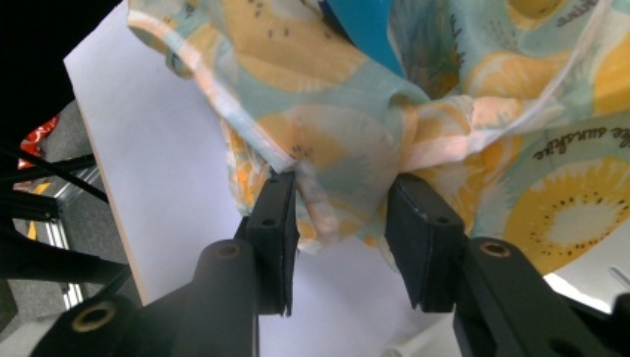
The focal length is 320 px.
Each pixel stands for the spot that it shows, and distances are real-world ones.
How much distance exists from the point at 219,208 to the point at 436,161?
201mm

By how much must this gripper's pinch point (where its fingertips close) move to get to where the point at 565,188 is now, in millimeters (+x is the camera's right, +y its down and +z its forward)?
(80, -3, 1)

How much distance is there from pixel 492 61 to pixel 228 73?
0.256ft

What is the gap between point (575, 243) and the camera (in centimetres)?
12.5

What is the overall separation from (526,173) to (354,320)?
0.138 m

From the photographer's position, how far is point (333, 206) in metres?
0.107

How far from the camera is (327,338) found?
200 mm

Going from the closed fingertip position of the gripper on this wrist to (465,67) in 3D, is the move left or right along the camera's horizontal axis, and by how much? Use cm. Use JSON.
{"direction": "right", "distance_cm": 3.7}

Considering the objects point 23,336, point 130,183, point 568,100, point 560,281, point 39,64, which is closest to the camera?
point 568,100

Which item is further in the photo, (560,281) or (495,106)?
(560,281)

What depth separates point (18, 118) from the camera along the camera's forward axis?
127.5 cm

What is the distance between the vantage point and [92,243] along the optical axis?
1259mm

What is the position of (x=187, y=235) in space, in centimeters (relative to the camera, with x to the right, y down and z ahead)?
(-10.3, 4.7, 26.3)

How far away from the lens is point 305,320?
8.21 inches

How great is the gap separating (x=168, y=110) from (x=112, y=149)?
2.99 inches

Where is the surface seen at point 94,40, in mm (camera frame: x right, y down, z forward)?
(-267, -166, 388)

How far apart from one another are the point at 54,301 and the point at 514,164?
165.3 cm

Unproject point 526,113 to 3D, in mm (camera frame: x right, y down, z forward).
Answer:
(55, -17, 83)

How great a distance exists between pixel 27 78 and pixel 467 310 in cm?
156.8

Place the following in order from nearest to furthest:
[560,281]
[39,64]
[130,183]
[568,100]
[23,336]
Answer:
[568,100] → [560,281] → [130,183] → [23,336] → [39,64]

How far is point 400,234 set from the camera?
89mm

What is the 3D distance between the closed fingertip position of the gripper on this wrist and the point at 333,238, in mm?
17

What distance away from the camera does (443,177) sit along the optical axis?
0.318ft

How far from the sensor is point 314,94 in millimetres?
90

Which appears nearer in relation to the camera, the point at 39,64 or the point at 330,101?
the point at 330,101

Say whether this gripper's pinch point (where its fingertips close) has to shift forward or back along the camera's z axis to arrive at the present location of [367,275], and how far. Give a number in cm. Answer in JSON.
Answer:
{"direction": "forward", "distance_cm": 8.9}

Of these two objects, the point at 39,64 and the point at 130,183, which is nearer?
the point at 130,183
